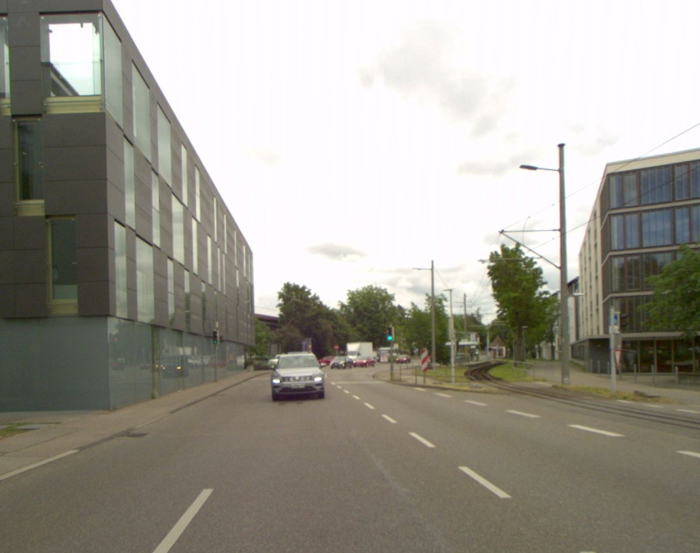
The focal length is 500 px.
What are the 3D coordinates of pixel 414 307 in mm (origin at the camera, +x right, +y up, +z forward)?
(6030, -3294, 49917)

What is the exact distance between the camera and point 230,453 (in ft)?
27.8

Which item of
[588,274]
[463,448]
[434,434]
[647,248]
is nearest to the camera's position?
[463,448]

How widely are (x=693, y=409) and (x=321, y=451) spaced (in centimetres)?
1231

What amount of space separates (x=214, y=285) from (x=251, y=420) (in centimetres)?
2034

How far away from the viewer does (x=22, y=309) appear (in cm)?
1547

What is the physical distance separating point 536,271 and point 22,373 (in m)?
38.1

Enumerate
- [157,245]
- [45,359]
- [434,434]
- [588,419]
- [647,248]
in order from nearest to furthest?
[434,434] < [588,419] < [45,359] < [157,245] < [647,248]

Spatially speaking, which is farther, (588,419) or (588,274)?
(588,274)

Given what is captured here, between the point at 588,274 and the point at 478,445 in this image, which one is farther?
the point at 588,274

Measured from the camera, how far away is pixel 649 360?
36.8 meters

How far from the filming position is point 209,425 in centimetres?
1209

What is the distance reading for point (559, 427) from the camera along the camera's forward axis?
10894mm

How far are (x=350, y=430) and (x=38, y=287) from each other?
1125cm

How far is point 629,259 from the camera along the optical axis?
114 ft

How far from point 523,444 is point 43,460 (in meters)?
8.51

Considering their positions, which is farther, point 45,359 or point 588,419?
point 45,359

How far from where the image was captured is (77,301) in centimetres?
1503

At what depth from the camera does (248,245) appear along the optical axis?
50.2 meters

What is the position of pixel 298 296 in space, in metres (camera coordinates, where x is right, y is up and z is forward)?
(-8.66, -3.44, 79.58)

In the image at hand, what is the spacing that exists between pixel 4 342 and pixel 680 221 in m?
36.9

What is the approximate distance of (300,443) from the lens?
29.7 ft

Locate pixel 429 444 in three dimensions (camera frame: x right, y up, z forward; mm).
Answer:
(1396, -3042, 8859)
